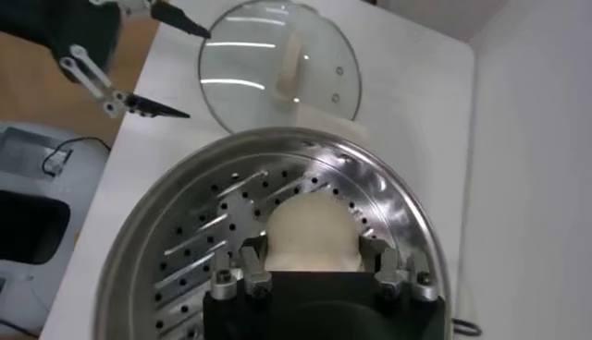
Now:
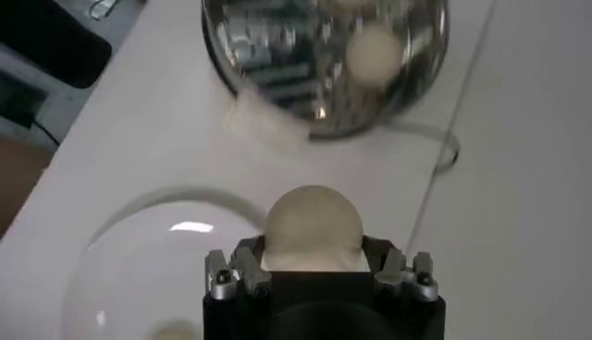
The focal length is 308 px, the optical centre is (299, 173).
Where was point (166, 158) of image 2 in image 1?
out of view
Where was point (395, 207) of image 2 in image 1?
out of view
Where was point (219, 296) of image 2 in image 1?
on the gripper
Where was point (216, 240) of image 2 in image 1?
out of view
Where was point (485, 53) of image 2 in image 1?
[476, 169]
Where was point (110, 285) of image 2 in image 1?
out of view
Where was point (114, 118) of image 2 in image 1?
out of view
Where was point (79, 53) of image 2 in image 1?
[32, 228]
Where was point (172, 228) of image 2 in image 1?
out of view
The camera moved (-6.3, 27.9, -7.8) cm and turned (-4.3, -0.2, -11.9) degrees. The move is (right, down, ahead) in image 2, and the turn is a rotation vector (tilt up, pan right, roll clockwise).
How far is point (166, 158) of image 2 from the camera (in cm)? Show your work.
Same point in image 1: out of view, so can't triangulate
Depth by eye ≈ 47.6 cm
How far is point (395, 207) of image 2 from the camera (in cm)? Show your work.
Same point in image 1: out of view, so can't triangulate
Depth by eye ≈ 57.5 cm
